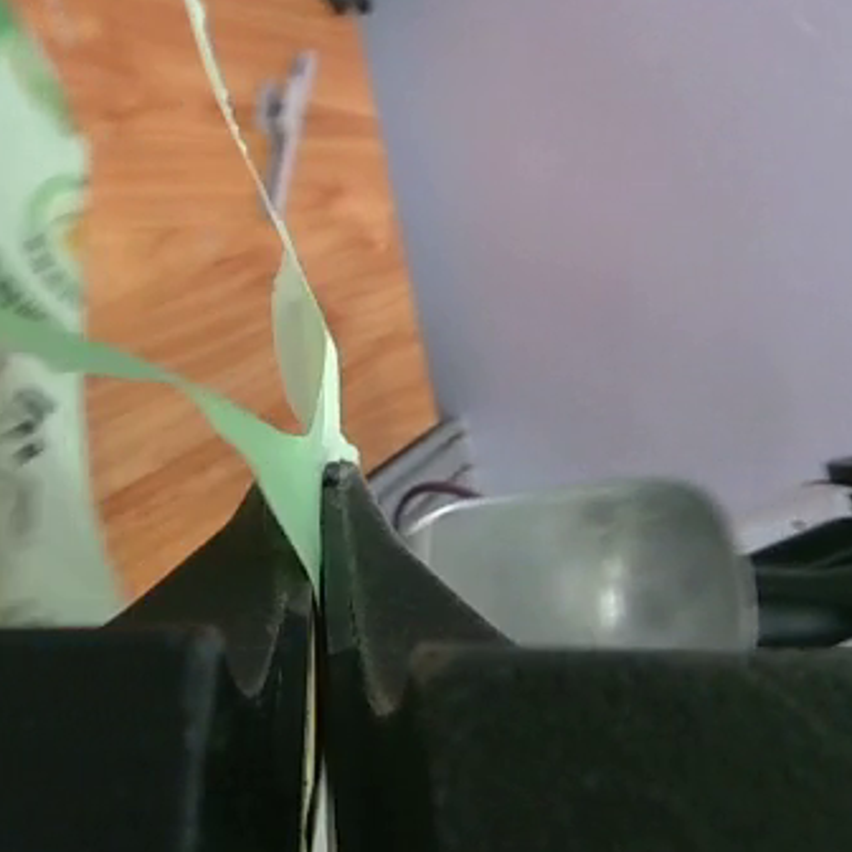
Q1. How far off is the grey metal scoop at x=614, y=564 from the hand's fingertips (cm)?
A1. 15.0

